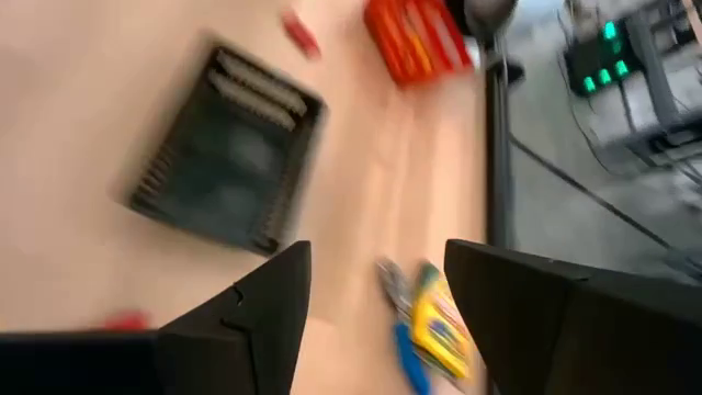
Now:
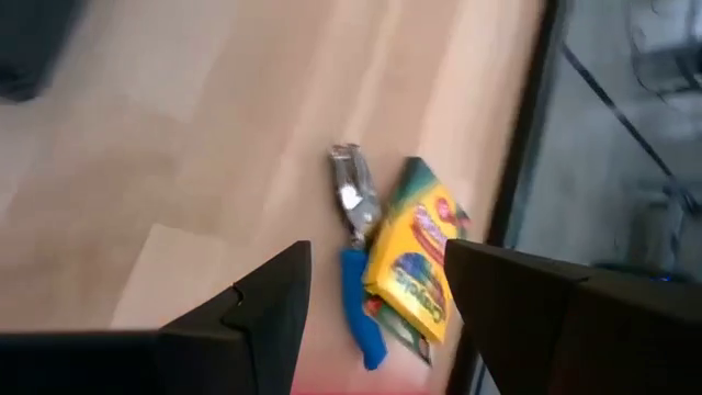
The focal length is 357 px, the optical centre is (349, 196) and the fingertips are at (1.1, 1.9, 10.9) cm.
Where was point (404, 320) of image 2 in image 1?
[440, 364]
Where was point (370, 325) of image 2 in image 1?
[418, 368]
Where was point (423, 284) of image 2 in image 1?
[448, 340]
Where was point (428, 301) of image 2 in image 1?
[454, 351]
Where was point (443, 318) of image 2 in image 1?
[466, 363]
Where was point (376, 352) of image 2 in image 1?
[426, 391]
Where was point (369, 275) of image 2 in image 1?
[413, 335]
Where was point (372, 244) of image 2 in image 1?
[411, 318]
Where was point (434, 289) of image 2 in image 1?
[456, 343]
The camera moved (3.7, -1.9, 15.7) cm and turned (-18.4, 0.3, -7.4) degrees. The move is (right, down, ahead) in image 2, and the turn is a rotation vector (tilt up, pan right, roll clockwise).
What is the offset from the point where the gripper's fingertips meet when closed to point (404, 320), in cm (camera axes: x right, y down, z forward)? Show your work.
Match in image 1: (440, 364)
Lens distortion: small
Corrected for the turn = (440, 364) rotated by (18.4, -0.3, 7.4) degrees = (416, 248)
Disparity in y = 248 − 320 = -72 px
Pixels from centre = 248 − 196 = 52 px
Depth = (focal length × move down − pixels from centre × move ahead) / disparity = (357 × (-1.9) − 52 × 15.7) / (-72) = (-678.3 − 816.4) / (-72) = -1494.7 / (-72) = 20.8 cm
Right of the camera = (x − centre x) × depth / focal length = (404 − 349) × 20.8 / 357 = 3.2 cm
Down from the camera = (y − centre y) × depth / focal length = (320 − 196) × 20.8 / 357 = 7.2 cm
Offset = (right, down, depth) − fingertips = (3.2, 7.2, 20.8) − (1.1, 1.9, 10.9) = (2.1, 5.3, 9.9) cm
Is that point where the fingertips would close? no
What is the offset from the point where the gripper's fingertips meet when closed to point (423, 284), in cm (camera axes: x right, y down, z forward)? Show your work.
Match in image 1: (448, 340)
Lens distortion: small
Corrected for the turn = (448, 340) rotated by (18.4, -0.3, 7.4) degrees = (428, 229)
Disparity in y = 229 − 284 = -55 px
Pixels from centre = 229 − 196 = 33 px
Depth = (focal length × move down − pixels from centre × move ahead) / disparity = (357 × (-1.9) − 33 × 15.7) / (-55) = (-678.3 − 518.1) / (-55) = -1196.4 / (-55) = 21.8 cm
Right of the camera = (x − centre x) × depth / focal length = (423 − 349) × 21.8 / 357 = 4.5 cm
Down from the camera = (y − centre y) × depth / focal length = (284 − 196) × 21.8 / 357 = 5.4 cm
Offset = (right, down, depth) − fingertips = (4.5, 5.4, 21.8) − (1.1, 1.9, 10.9) = (3.4, 3.5, 10.9) cm
Is that point where the fingertips would close? no
